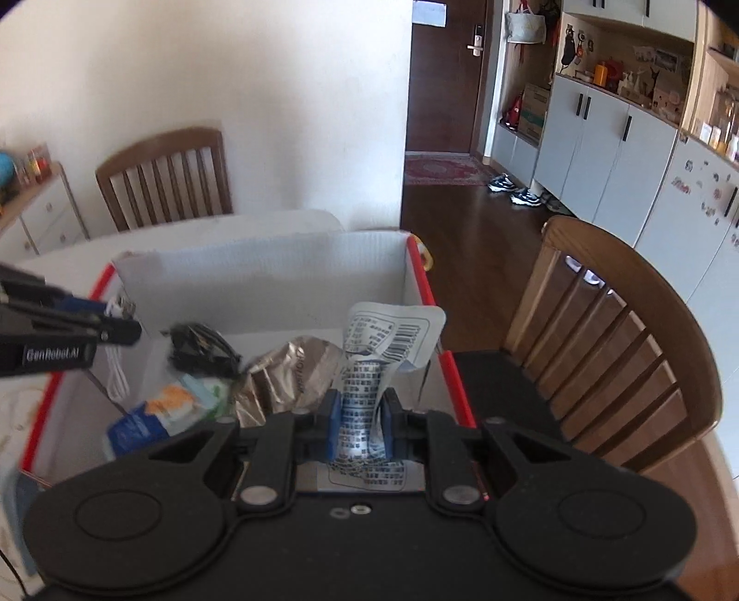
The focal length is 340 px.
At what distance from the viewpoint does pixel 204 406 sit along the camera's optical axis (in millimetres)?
208

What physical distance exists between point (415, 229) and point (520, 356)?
1312mm

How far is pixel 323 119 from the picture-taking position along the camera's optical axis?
3.175 feet

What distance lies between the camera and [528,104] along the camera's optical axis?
1.851m

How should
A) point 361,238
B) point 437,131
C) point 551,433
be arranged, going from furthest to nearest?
point 437,131 > point 551,433 > point 361,238

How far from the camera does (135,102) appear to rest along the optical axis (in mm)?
767

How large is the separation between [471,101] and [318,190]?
2.098 m

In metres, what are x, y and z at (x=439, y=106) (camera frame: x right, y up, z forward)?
(0.643, 1.699, 2.369)

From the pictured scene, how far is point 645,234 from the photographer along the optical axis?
1188 millimetres

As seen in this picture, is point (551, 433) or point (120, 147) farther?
point (120, 147)

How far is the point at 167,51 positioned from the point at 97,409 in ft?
3.474

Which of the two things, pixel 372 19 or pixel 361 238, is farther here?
pixel 372 19

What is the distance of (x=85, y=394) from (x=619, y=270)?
0.675m

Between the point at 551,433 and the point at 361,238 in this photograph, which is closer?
the point at 361,238

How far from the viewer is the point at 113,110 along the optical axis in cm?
75.6

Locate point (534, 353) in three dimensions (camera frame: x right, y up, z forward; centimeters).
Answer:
(35.6, -7.6, 64.1)

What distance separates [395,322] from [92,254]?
1.820 feet

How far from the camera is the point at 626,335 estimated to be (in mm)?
1267

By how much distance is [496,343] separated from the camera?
4.320 ft

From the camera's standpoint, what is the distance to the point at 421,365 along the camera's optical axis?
135mm

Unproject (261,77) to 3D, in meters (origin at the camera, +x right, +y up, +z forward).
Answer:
(-0.300, 0.722, 0.828)

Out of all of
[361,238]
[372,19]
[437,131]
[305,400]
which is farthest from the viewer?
[437,131]

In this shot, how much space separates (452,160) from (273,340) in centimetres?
274.5
